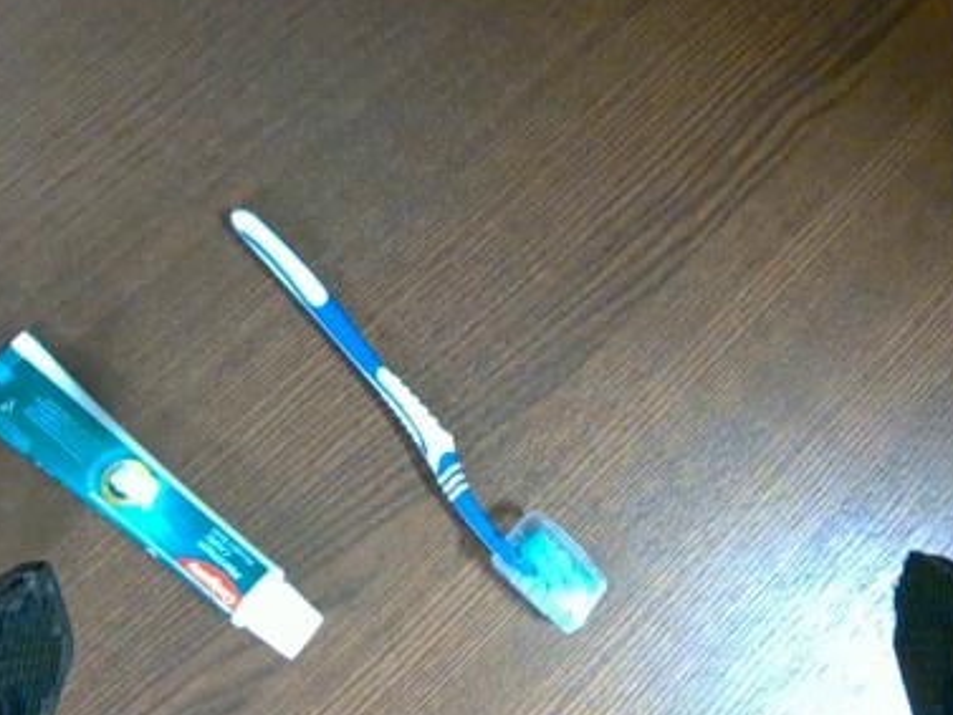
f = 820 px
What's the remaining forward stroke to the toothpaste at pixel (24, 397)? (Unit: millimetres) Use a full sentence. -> Measured along the approach axis, the fingertips are short of the toothpaste at pixel (24, 397) by 166 mm.
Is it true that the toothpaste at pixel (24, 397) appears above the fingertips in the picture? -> Yes.
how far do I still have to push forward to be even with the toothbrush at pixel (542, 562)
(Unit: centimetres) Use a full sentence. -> For the fingertips to be even with the toothbrush at pixel (542, 562), the arm must advance 14.0 cm.
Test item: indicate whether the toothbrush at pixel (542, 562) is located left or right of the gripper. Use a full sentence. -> With the gripper as reference, the toothbrush at pixel (542, 562) sits to the right.
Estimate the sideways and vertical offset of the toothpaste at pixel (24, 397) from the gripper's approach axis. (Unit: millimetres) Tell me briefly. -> It's 148 mm to the left and 71 mm down.
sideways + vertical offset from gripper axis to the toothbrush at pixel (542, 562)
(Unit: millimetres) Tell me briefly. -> You'd move 27 mm to the right and 118 mm down.
